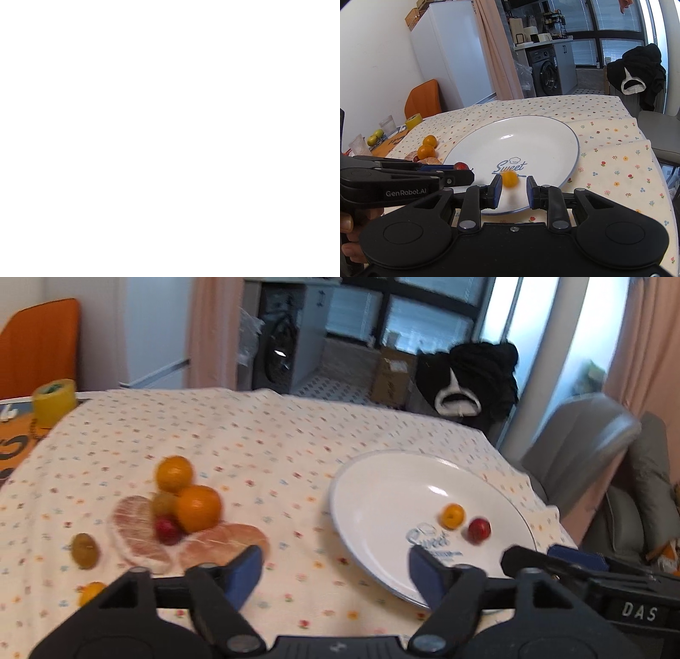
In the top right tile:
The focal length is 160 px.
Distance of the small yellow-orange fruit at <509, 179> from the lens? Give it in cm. 19.4
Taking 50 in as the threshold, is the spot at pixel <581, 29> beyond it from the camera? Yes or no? Yes.
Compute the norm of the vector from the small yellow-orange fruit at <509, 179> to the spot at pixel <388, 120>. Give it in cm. 75.3
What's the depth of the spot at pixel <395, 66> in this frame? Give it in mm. 990
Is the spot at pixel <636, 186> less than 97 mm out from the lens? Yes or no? No.
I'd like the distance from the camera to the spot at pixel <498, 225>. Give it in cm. 5.7
